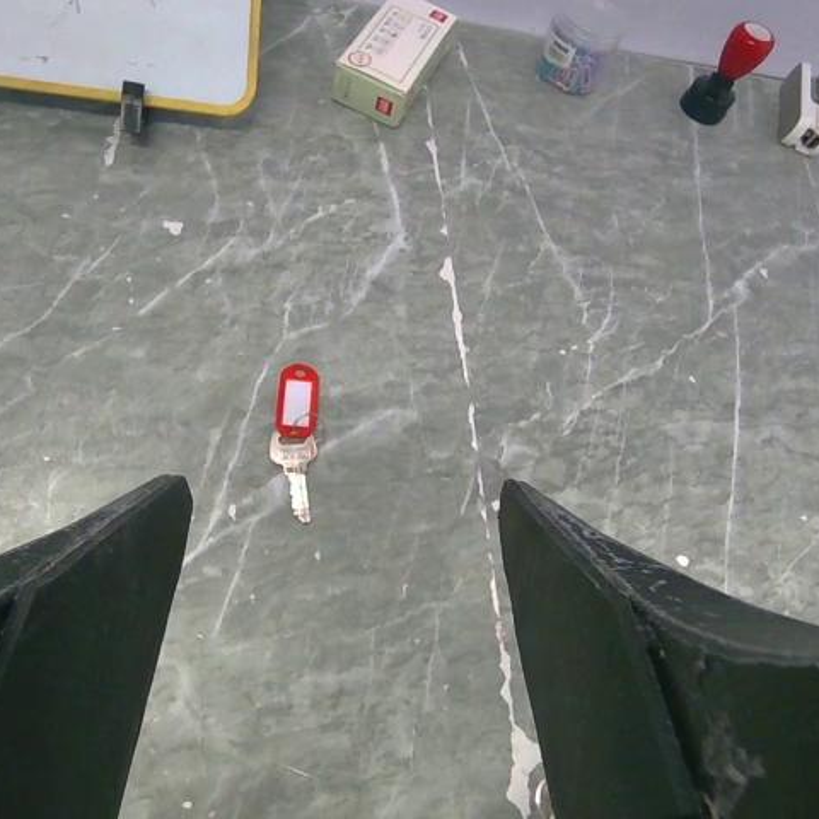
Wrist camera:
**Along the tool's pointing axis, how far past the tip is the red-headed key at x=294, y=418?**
The red-headed key at x=294, y=418 is 151 mm ahead.

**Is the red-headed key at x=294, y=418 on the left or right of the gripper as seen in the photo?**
I'd say left.

